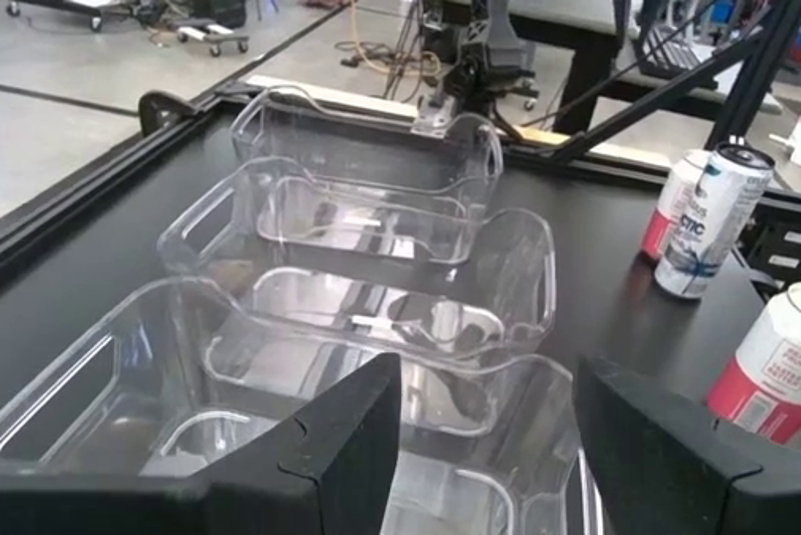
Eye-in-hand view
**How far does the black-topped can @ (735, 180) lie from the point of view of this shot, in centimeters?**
That's 46.9 centimeters.

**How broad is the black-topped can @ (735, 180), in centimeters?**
5.5 centimeters wide.

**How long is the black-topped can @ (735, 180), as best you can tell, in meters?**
Around 0.157 meters long.

